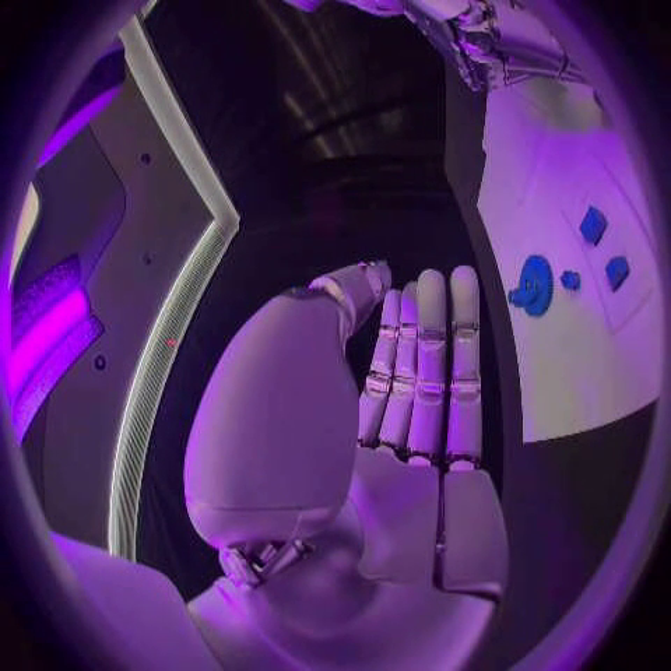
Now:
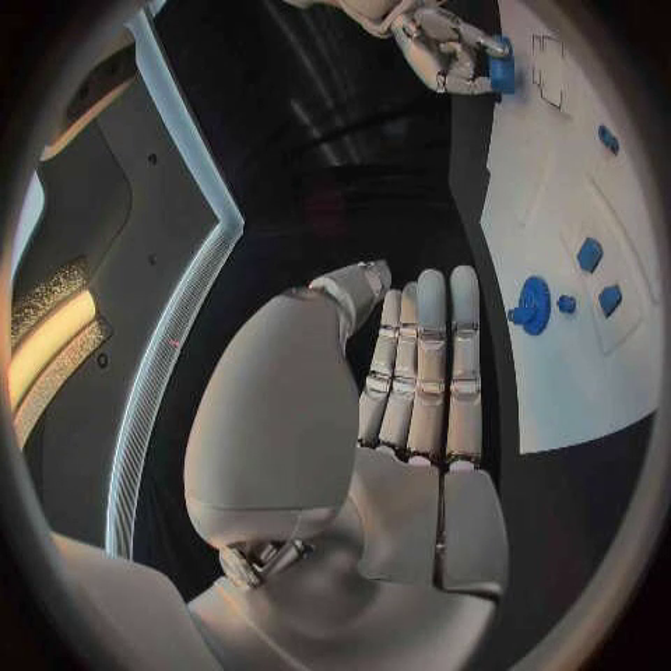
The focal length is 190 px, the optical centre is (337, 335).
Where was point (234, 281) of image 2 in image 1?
[230, 278]
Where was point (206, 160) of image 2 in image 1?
[200, 157]
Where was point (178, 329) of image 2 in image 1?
[175, 327]
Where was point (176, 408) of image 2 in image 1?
[176, 408]
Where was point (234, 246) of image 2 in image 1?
[229, 243]
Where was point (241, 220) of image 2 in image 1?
[236, 216]
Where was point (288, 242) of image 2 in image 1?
[284, 236]
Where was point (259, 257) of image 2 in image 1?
[255, 253]
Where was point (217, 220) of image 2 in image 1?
[212, 217]
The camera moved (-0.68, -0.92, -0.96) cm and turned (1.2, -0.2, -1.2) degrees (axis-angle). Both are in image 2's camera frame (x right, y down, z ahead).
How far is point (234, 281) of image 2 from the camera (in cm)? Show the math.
In image 1: (230, 278)
Lens distortion: too large to triangulate
Depth by eye ≈ 115.7 cm
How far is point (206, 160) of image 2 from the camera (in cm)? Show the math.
In image 1: (200, 157)
Lens distortion: too large to triangulate
Depth by eye ≈ 111.5 cm
